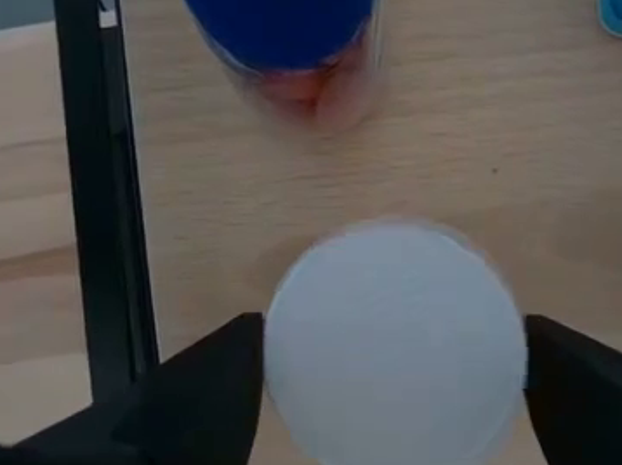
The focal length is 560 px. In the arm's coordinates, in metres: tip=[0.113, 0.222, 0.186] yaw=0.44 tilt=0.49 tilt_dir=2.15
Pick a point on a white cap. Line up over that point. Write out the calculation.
White cap: pixel (393, 327)
Spot straight below the gripper: (401, 345)
Offset right in the picture ≈ -0.001 m
Offset up in the picture ≈ 0.003 m
Picture right, in the arm's axes = (cos(yaw), sin(yaw)) = (cos(0.44), sin(0.44)) = (0.905, 0.426)
Picture up, in the arm's axes = (-sin(yaw), cos(yaw)) = (-0.426, 0.905)
Move = offset right × picture right + offset up × picture up = -0.001 × (0.905, 0.426) + 0.003 × (-0.426, 0.905) = (-0.002, 0.002) m
Goal = tip + move = (0.113, 0.222) + (-0.002, 0.002) = (0.111, 0.224) m
Length of the move = √((-0.002)² + 0.002²) = 0.003 m
Already lined up (within 0.02 m)? 0.003 < 0.02, so yes
